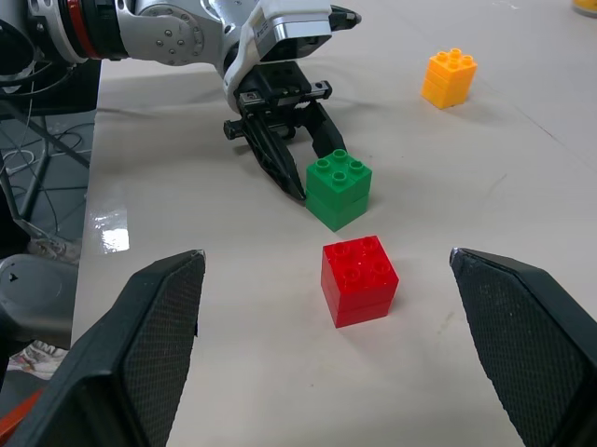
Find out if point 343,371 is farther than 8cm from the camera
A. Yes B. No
A. Yes

